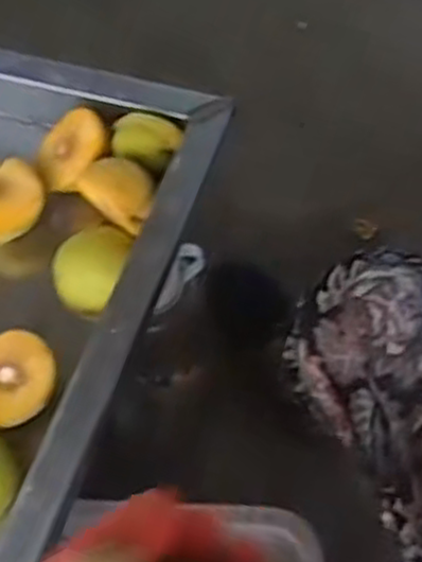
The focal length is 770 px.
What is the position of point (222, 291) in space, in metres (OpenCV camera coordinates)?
(0.014, 0.011, 0.966)

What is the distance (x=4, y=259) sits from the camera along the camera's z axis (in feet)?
1.935

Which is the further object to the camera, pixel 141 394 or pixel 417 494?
pixel 141 394

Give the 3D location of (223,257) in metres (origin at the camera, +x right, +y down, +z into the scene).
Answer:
(0.017, -0.033, 1.032)

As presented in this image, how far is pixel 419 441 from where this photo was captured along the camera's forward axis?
0.429 m

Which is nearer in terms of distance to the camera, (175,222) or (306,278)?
(175,222)

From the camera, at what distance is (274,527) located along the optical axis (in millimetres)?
590

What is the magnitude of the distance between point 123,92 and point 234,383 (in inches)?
15.59

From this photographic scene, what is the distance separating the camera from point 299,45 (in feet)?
4.385

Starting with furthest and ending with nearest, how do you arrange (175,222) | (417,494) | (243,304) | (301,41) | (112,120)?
1. (301,41)
2. (243,304)
3. (112,120)
4. (175,222)
5. (417,494)

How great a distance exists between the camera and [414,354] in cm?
43.0

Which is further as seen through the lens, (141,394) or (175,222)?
(141,394)

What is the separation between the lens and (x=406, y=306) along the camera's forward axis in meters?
0.431

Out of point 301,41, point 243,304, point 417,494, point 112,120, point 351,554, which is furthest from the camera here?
point 301,41

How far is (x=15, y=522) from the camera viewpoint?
429 millimetres

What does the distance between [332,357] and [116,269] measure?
0.526 feet

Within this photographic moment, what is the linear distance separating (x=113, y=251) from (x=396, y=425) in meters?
0.218

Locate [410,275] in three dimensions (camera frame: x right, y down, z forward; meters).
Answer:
(0.116, -0.004, 0.444)

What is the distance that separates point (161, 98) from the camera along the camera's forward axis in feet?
1.870

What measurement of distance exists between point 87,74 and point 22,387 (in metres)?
0.245

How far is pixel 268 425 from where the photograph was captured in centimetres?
86.9

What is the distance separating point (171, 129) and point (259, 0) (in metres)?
0.826

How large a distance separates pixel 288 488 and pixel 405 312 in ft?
1.637
